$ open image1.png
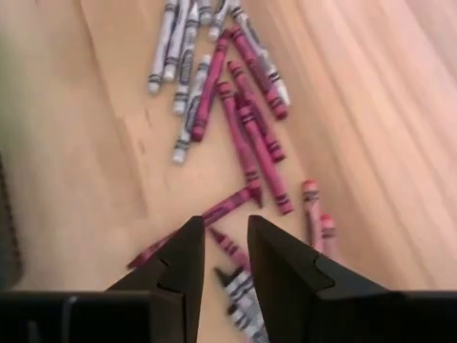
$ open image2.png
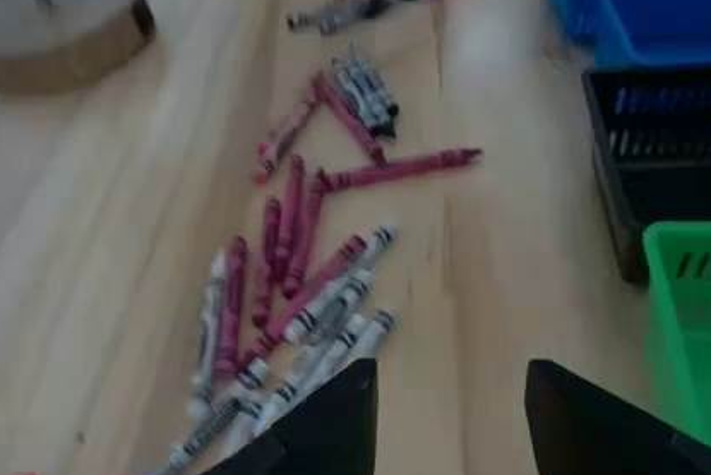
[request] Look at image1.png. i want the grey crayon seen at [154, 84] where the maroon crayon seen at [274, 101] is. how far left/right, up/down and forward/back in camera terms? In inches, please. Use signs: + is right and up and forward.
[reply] [+3.3, -0.5, +0.1]
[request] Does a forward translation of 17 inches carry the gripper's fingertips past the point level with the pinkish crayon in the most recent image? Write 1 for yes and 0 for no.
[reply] 1
